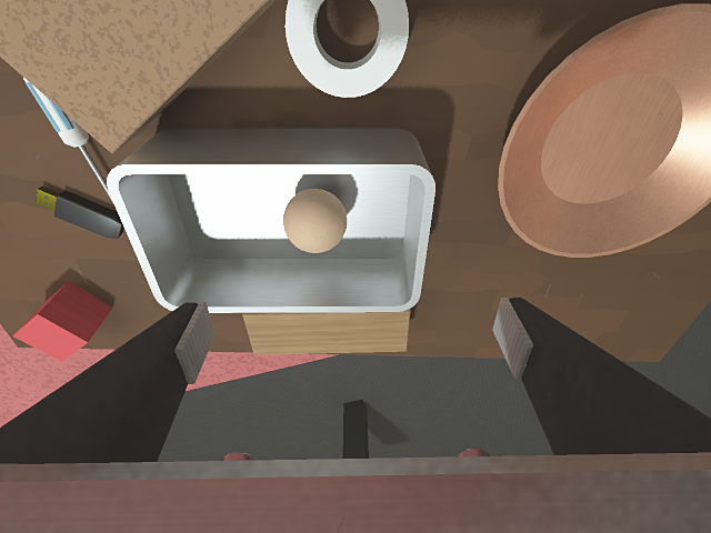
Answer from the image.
What's nearer the camera in this picture, the block at <327, 332> or the plate at <614, 139>? -> the plate
Find the real distance, not the image one, between the plug at <81, 212> and the screwdriver at <67, 129>. -> 5.8cm
Is the separation between the ball at <314, 220> and the camera under 30cm? -> yes
Checking: how far is the bin at <242, 218> from my camera right now? -> 25.6cm
Distance of the plug at <81, 212> from the lens? -> 24.5cm
